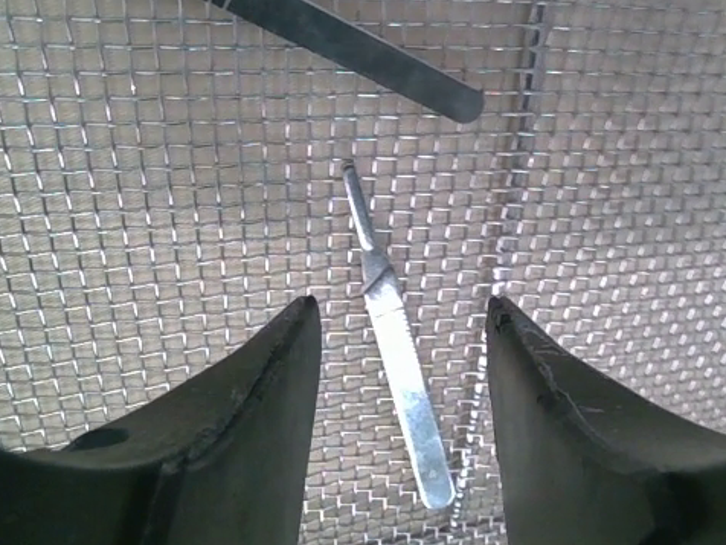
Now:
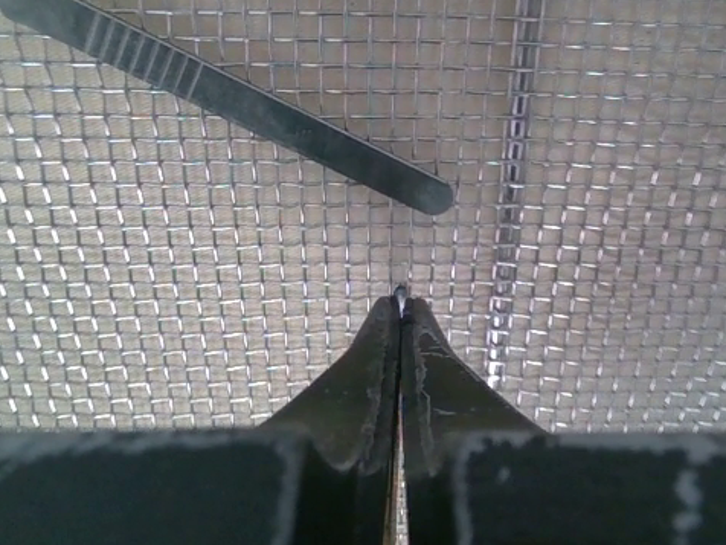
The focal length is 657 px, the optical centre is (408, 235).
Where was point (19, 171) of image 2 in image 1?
[19, 85]
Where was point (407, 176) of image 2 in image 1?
[443, 85]
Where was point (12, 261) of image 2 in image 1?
[7, 191]
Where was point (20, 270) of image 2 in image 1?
[17, 202]
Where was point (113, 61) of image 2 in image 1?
out of view
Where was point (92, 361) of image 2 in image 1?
[97, 298]
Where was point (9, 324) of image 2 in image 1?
[0, 261]
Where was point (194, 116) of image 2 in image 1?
[225, 22]
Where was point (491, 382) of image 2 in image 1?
[498, 288]
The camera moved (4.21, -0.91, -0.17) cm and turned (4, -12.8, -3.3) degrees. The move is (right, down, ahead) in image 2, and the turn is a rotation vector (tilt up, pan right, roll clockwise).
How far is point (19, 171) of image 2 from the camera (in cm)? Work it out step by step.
In image 1: (19, 85)
Lens distortion: small
Without the rotation = (19, 85) rotated by (-4, 12.8, 3.3) degrees = (207, 129)
Parallax in x = 207 - 19 = 188 px
Pixels from centre = 207 - 408 = -201 px
Depth = (focal length * move right - pixels from centre * move ahead) / parallax = (657 * 4.21 - (-201) * (-0.17)) / 188 = (2765.97 - 34.17) / 188 = 2731.8 / 188 = 14.5 cm
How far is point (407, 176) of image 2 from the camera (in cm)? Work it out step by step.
In image 1: (443, 85)
Lens distortion: small
Without the rotation = (443, 85) rotated by (-4, 12.8, 3.3) degrees = (601, 134)
Parallax in x = 601 - 407 = 194 px
Pixels from centre = 601 - 408 = 193 px
Depth = (focal length * move right - pixels from centre * move ahead) / parallax = (657 * 4.21 - 193 * (-0.17)) / 194 = (2765.97 - (-32.81)) / 194 = 2798.78 / 194 = 14.4 cm
